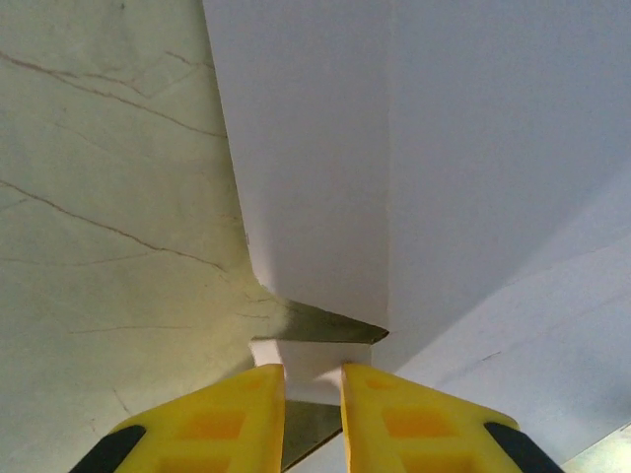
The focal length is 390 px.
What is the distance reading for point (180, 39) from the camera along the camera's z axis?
0.060m

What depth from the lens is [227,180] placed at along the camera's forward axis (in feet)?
0.245

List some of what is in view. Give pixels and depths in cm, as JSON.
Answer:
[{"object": "box", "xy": [394, 148], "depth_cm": 8.0}]

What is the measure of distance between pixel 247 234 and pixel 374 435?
1.75 inches

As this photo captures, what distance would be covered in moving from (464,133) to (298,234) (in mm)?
42

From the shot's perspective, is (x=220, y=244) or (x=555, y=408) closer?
(x=220, y=244)

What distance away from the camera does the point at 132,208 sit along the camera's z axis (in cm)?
6.9

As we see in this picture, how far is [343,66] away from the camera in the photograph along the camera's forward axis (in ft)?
0.228

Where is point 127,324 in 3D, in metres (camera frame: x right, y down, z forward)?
(-0.038, 0.018, 0.080)

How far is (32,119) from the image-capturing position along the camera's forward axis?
5.7 centimetres

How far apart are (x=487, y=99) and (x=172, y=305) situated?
3.14 inches

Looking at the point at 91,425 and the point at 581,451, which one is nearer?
the point at 91,425

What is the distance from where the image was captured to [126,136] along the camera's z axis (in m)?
0.064

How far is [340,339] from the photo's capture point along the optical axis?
11.0 centimetres

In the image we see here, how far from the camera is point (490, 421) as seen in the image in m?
0.063

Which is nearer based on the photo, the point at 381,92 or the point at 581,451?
the point at 381,92

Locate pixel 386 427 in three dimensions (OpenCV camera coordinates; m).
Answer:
(0.013, 0.031, 0.063)
